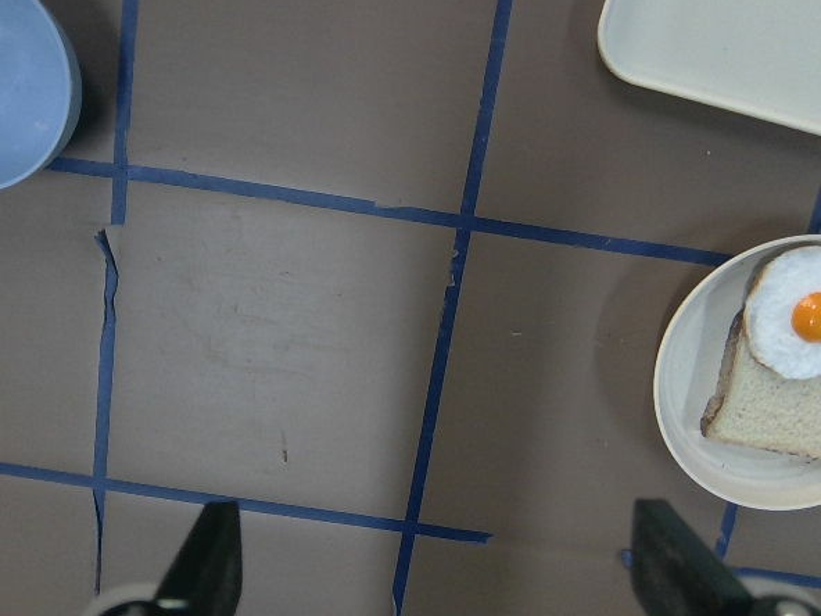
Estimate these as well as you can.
Question: In the end effector's frame, what's the up/down move from the current aim to the fried egg at (782, 307) (cm)?
Answer: Up 1.4 cm.

Question: which way to nudge the arm for the fried egg at (782, 307), left or right
Answer: Right.

Question: The fried egg at (782, 307): still ahead of the fingertips after they advance 20 cm in the direction they face? Return a boolean.
Answer: True

Question: What is the current distance between the fingertips and the plate at (755, 477) (cm)?
Answer: 41.8 cm.

